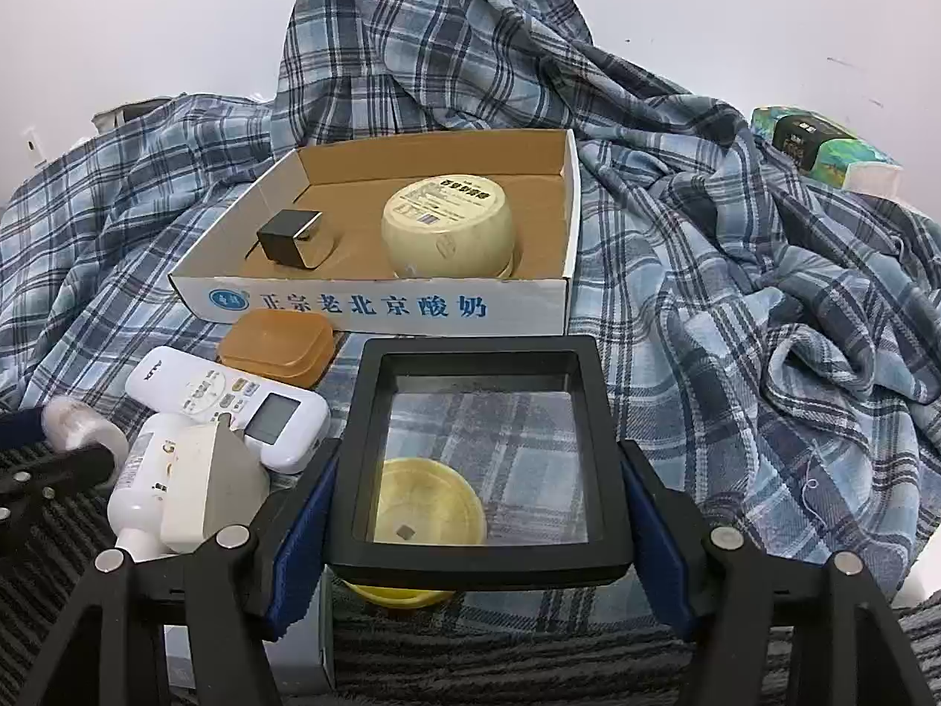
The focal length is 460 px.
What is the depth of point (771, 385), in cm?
16.5
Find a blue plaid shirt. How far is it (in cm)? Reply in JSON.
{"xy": [737, 247], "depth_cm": 24.6}
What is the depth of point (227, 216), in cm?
29.0
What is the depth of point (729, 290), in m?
0.23
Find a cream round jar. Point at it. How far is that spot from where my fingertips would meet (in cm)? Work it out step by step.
Where the fingertips would meet: at (478, 453), depth ≈ 12.9 cm
Cream round jar: at (449, 228), depth ≈ 21.6 cm
Ahead = object depth - fingertip depth = 21.6 - 12.9 = 8.7 cm
Right of the fingertips ≈ -1.3 cm
Down from the fingertips ≈ -8.4 cm
Straight-line distance = √(ahead² + right² + down²) = √(8.7² + (-1.3)² + (-8.4)²) = 12.2 cm
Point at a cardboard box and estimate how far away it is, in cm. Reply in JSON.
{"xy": [386, 299], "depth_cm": 21.7}
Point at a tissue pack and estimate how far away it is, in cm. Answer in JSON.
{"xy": [821, 146], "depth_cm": 27.8}
